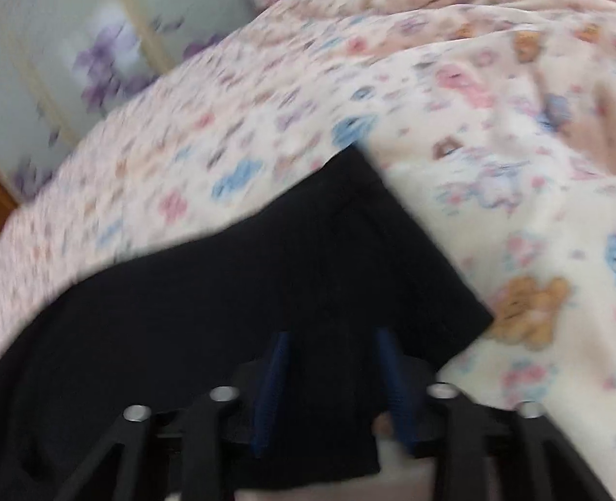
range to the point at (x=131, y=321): 16 centimetres.
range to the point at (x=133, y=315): 16 centimetres.
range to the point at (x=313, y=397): 10 centimetres.
